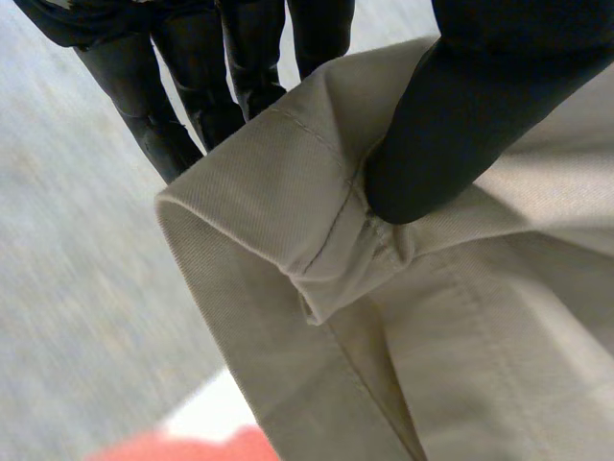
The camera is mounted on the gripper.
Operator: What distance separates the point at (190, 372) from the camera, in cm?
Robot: 58.0 cm
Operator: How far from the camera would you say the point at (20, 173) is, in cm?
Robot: 48.7 cm
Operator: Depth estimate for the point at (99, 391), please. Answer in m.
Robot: 0.536 m
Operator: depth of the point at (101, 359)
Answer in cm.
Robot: 53.3 cm
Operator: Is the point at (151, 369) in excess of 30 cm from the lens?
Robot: yes
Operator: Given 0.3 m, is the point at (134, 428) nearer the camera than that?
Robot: no
